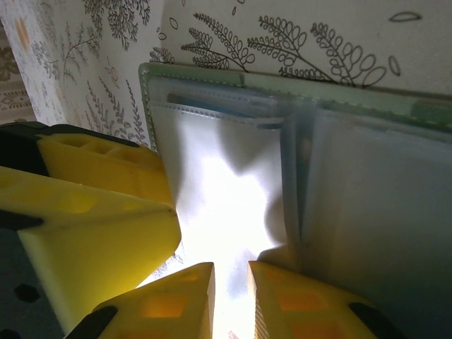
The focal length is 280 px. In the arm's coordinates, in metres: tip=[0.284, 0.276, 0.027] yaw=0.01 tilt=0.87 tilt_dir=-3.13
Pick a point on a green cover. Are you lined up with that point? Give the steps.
Green cover: at (282, 85)
Going straight down, the gripper lands at: (254, 258)
Gap right in the image ≈ 0.006 m
Gap up in the image ≈ 0.061 m
Image right, in the arm's axes = (cos(yaw), sin(yaw)) = (cos(0.01), sin(0.01)) = (1.000, 0.010)
Image up, in the arm's axes = (-sin(yaw), cos(yaw)) = (-0.010, 1.000)
Move = gap right × image right + gap up × image up = 0.006 × (1.000, 0.010) + 0.061 × (-0.010, 1.000) = (0.005, 0.061) m
New position = tip + move = (0.284, 0.276) + (0.005, 0.061) = (0.289, 0.337) m
Length of the move = √(0.005² + 0.061²) = 0.061 m
Lined up (within 0.02 m)? 0.061 ≥ 0.02, so no
